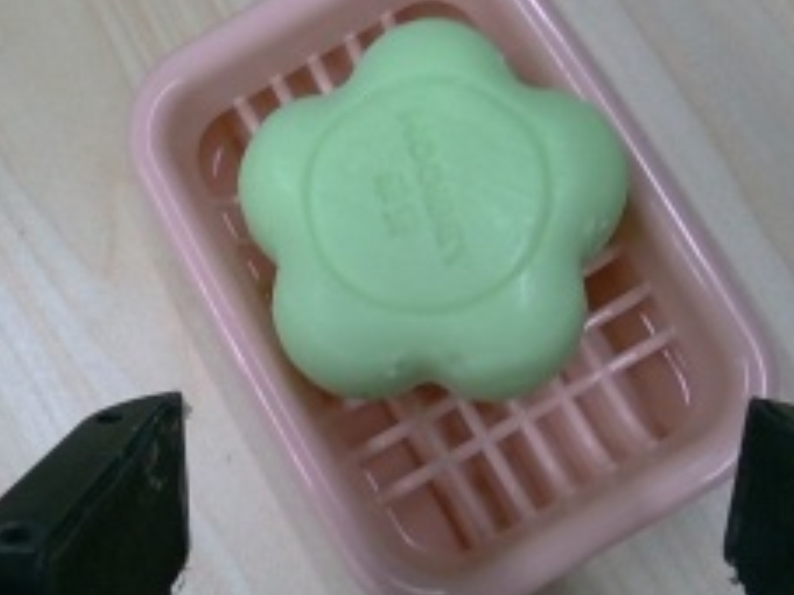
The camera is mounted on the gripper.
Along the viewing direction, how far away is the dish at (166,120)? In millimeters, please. 144 mm
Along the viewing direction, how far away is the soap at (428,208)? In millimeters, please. 117 mm
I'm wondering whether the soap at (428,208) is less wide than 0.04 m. no
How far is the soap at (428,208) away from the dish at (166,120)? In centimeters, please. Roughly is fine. 6 cm
